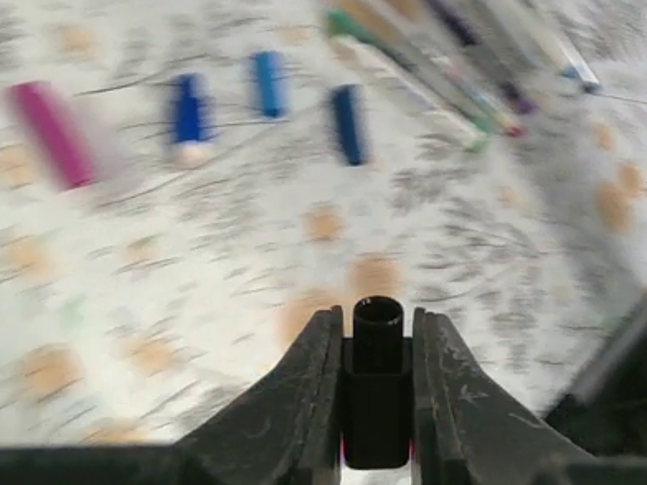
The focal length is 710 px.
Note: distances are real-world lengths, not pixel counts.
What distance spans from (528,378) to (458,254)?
0.263ft

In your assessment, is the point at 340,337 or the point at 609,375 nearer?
the point at 340,337

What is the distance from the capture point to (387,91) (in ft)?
1.28

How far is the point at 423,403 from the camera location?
9.0cm

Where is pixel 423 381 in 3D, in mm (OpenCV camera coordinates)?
(15, 20, 103)

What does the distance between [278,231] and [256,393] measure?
22.9 centimetres

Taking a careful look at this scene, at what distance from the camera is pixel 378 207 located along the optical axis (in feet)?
1.19

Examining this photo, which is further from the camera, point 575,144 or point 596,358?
point 575,144

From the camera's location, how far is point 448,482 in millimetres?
65

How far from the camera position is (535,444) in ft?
0.25

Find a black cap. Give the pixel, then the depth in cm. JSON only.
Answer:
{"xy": [377, 396], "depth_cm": 12.3}

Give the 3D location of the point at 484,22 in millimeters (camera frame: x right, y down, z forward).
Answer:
(106, -145, 457)

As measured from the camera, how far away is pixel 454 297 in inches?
14.72

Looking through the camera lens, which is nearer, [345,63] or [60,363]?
[60,363]

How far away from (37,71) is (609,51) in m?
0.42

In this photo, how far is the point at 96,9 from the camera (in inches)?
12.24

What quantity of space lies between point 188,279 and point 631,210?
13.29 inches

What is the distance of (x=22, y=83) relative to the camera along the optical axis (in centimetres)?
28.5
